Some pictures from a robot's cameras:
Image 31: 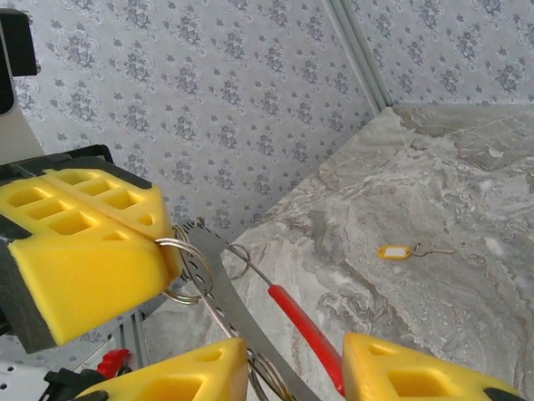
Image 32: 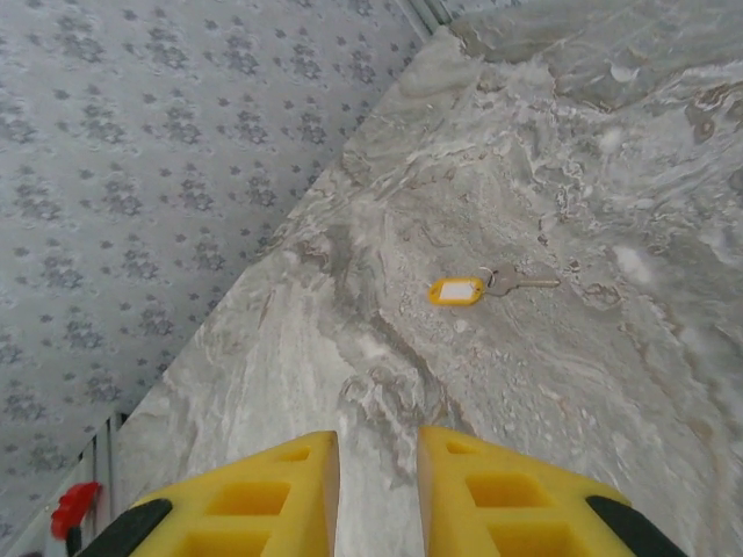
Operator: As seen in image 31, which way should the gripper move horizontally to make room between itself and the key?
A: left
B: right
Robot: A: left
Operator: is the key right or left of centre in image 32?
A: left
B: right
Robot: B: right
